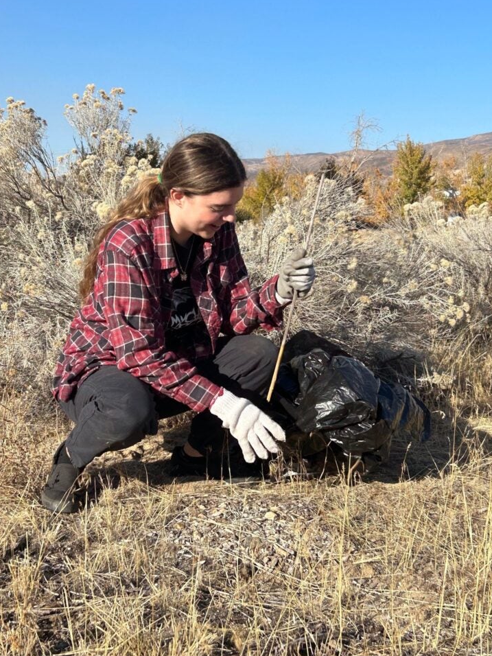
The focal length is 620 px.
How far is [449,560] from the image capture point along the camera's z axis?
6.71 feet

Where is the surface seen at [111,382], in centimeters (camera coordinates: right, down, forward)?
(-50, 20, 229)

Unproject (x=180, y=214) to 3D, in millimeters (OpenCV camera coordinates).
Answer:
(-252, -439, 2400)

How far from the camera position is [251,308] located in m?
2.70

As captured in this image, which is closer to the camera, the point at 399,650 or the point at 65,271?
the point at 399,650

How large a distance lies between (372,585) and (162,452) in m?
1.39

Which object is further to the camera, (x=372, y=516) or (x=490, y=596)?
(x=372, y=516)

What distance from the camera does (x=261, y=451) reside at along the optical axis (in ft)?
7.12

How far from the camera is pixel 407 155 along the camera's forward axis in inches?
574

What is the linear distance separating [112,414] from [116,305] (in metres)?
0.40

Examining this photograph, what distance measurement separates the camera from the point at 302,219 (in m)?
4.13

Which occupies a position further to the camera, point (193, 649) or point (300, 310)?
point (300, 310)

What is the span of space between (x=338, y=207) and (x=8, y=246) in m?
2.24

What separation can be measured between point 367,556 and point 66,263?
2.43 m

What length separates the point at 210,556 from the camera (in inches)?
81.2

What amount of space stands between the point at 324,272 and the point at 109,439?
6.32 feet

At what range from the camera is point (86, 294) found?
2.60 m

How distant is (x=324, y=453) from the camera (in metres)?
2.62

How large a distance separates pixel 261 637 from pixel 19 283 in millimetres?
2811

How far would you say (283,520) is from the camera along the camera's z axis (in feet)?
7.54

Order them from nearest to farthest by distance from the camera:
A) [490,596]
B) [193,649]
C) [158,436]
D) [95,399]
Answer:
[193,649] → [490,596] → [95,399] → [158,436]

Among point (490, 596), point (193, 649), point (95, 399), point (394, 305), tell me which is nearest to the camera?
point (193, 649)

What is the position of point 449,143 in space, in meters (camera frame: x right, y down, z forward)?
(22.42, -20.34, 68.34)
